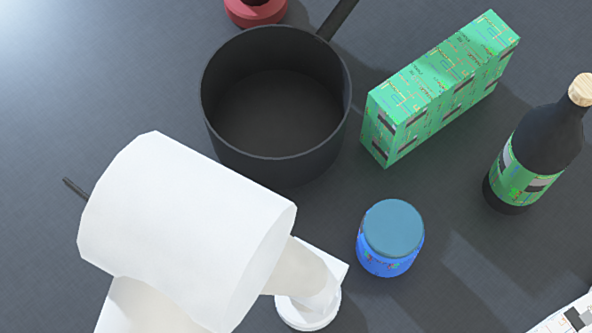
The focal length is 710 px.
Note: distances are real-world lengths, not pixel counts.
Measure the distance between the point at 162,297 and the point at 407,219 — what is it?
2.010ft

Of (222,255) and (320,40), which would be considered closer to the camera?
(222,255)

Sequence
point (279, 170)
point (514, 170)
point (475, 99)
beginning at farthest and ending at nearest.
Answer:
point (475, 99)
point (279, 170)
point (514, 170)

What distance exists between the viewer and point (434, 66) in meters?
0.906

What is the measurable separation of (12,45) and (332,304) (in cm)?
62.0

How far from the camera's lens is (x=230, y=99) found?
1047mm

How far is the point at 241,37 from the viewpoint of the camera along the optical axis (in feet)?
3.180

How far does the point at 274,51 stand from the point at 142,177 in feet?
2.456

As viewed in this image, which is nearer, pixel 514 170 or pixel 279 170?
pixel 514 170

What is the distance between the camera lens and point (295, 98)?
3.439 ft

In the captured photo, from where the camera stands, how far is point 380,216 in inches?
34.57

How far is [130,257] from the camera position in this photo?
0.292 m

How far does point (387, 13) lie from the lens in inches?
43.67

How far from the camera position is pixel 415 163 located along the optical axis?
3.318 feet

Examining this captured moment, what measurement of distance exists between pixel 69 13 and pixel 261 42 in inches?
12.86

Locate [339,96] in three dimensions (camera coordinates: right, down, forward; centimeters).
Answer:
(6.2, -10.0, 101.9)

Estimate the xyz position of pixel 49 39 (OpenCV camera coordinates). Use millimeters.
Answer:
(-373, -192, 1093)

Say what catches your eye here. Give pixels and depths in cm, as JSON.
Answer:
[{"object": "jar", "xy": [389, 237], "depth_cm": 86.8}, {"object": "pot", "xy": [283, 95], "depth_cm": 105.0}]
